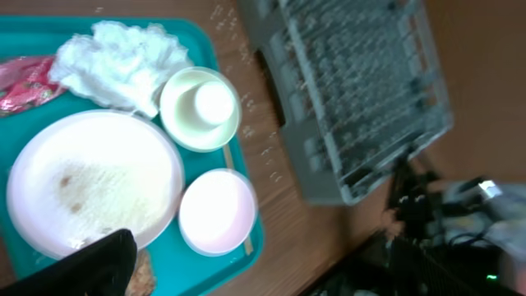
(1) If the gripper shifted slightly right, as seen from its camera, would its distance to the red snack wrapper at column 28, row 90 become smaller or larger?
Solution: Larger.
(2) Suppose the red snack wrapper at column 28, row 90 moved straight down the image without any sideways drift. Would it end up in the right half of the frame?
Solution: No.
